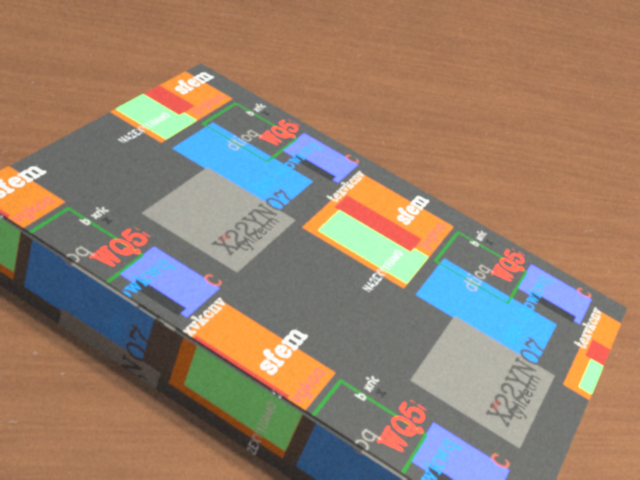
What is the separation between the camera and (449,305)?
13.17 inches

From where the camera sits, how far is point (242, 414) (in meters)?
0.288

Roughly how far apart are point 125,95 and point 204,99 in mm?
52

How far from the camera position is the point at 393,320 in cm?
31.9

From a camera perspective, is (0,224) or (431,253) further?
(431,253)

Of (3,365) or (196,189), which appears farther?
(196,189)

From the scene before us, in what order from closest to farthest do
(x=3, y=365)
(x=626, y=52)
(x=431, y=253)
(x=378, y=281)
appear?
(x=3, y=365), (x=378, y=281), (x=431, y=253), (x=626, y=52)

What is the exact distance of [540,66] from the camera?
0.587 metres

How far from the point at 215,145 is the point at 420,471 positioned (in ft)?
0.499

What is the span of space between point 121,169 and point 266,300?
73 mm

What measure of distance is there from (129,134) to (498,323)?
0.148m

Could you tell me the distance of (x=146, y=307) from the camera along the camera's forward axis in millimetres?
288

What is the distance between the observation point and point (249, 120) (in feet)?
1.264

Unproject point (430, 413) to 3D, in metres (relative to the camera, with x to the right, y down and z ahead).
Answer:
(0.033, 0.052, 0.291)

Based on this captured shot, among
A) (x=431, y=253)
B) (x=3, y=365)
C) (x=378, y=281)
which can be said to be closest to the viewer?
(x=3, y=365)

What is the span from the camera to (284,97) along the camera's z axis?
0.463 m

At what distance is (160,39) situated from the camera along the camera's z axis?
468 mm

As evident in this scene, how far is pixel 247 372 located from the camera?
0.921ft

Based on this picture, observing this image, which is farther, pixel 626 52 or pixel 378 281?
pixel 626 52

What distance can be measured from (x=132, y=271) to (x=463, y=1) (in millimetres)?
399

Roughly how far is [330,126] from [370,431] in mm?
208

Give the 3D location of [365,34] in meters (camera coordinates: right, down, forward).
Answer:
(0.026, -0.115, 0.544)

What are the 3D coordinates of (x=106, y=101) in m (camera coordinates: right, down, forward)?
(-0.091, -0.059, 0.413)
